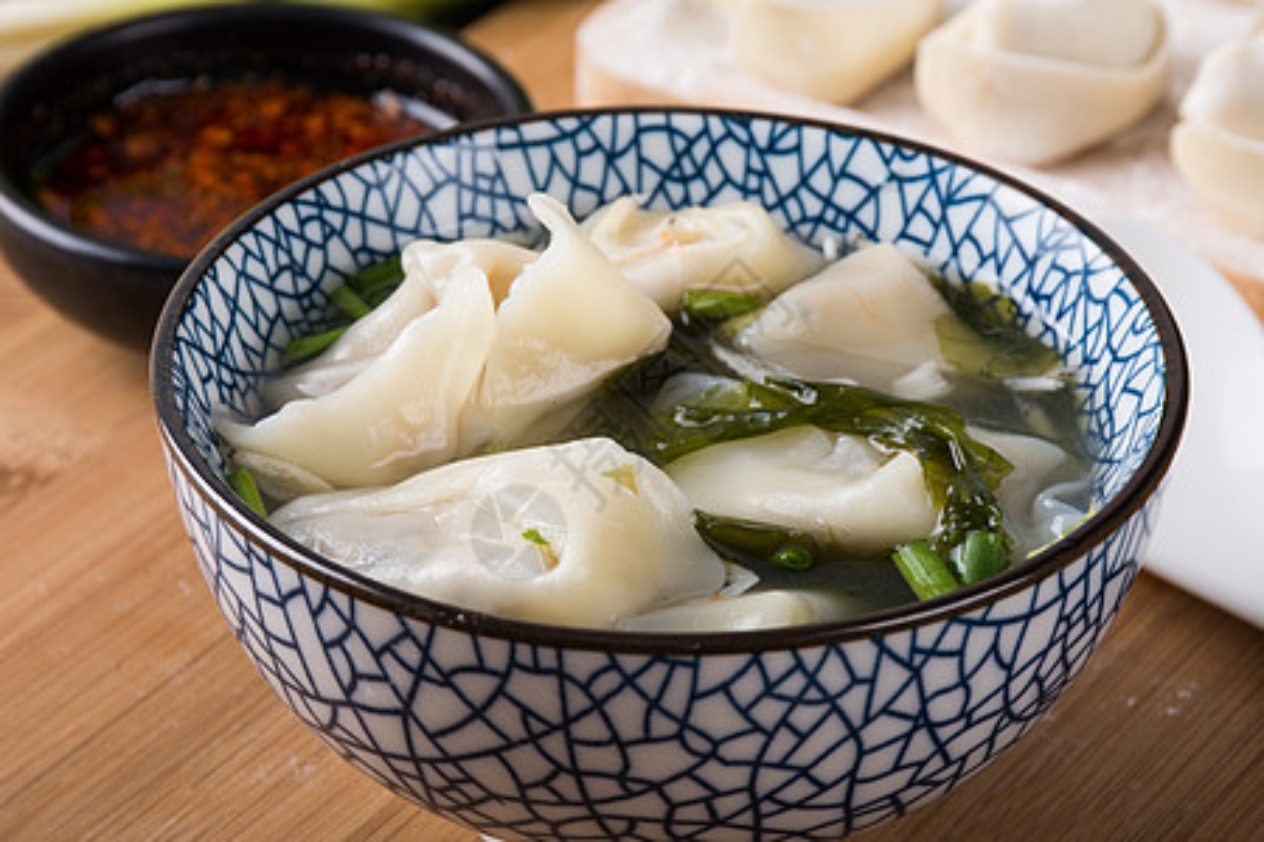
### I'm trying to tell which is farther from the camera, the wonton soup seen at [667, 422] or the bowl rim seen at [672, 644].
That would be the wonton soup.

### Length of the bowl rim seen at [672, 644] (longest side)?
12.6 centimetres, roughly.

### How far is the green vegetable leaf seen at [855, 416] from me, looking through this camera?
Somewhere near 36.0 centimetres.

### how long the wonton soup seen at [667, 422] is?
12.9 centimetres end to end.

### What's your best estimate of how long the white dumpling wrapper seen at [456, 363] is?
About 6.4 centimetres.

